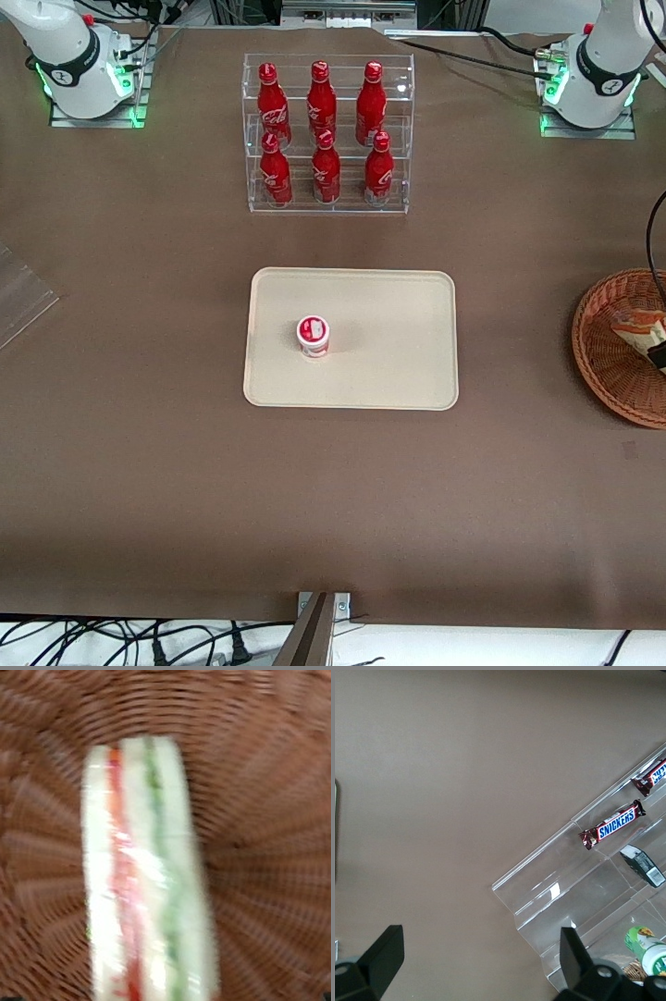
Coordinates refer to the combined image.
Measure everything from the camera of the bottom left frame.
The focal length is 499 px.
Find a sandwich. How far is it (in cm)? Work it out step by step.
Pixel: (142, 901)
Edge pixels: (86, 897), (204, 887)
Size in the image = sqrt((204 - 86)**2 + (897 - 887)**2) = 118 px
Physical size ~ 5.2 cm
Depth = focal length * physical size / size in the image = 499 * 5.2 / 118 = 22.0 cm
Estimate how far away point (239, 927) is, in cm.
30.7
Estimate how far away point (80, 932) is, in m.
0.317
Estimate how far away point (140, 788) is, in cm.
24.5
